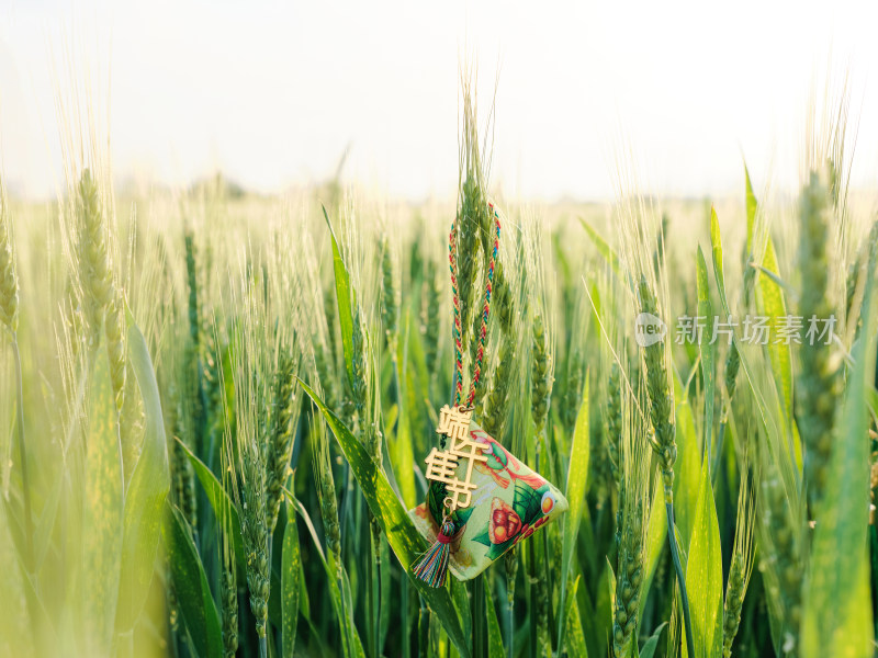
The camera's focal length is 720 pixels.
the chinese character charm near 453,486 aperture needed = 22 millimetres.
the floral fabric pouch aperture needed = 56 millimetres.
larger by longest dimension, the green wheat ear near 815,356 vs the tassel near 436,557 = The green wheat ear.
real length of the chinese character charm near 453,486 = 81 millimetres.
